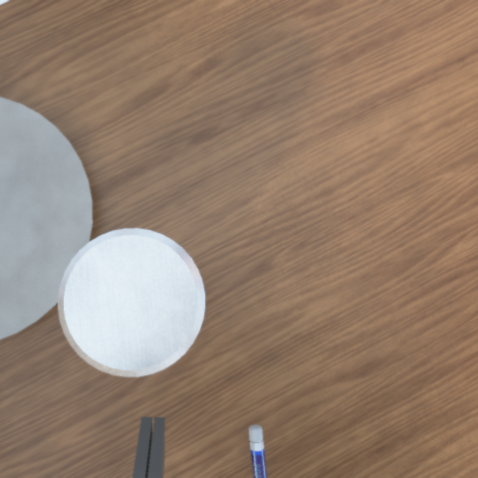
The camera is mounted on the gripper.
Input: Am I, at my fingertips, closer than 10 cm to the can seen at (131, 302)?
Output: Yes.
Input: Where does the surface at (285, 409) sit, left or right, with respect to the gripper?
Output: right
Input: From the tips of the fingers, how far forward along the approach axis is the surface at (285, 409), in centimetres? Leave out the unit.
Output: 14.4
